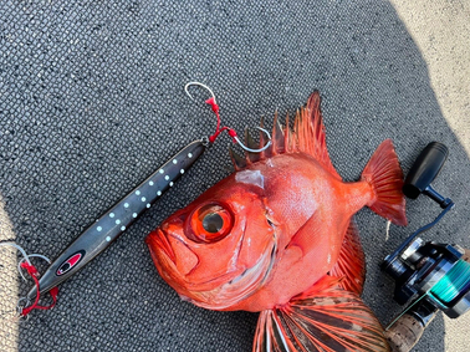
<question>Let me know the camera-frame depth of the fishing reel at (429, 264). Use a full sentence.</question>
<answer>The camera is separated from the fishing reel at (429, 264) by 18.4 in.</answer>
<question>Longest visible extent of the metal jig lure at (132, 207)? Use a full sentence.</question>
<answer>A ruler laid along the metal jig lure at (132, 207) would read about 7.5 in.</answer>
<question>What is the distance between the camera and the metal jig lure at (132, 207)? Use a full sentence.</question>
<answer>The metal jig lure at (132, 207) has a depth from the camera of 16.0 in.</answer>
